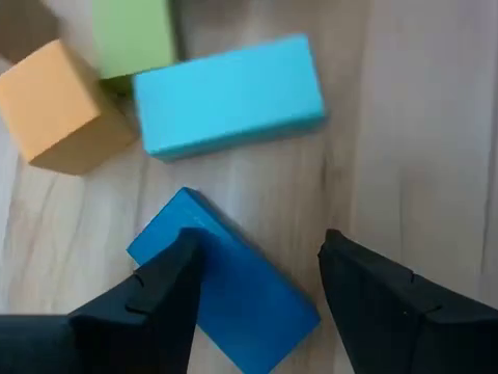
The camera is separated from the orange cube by 0.09 meters.
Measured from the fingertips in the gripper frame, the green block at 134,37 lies 0.04 meters left, 0.06 meters up and 0.01 meters forward.
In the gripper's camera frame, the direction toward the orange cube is up.
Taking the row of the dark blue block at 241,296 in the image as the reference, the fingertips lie above it.
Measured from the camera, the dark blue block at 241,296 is 0.09 meters away.
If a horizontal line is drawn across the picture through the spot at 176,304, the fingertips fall above it.
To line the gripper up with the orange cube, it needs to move 0.06 meters left.
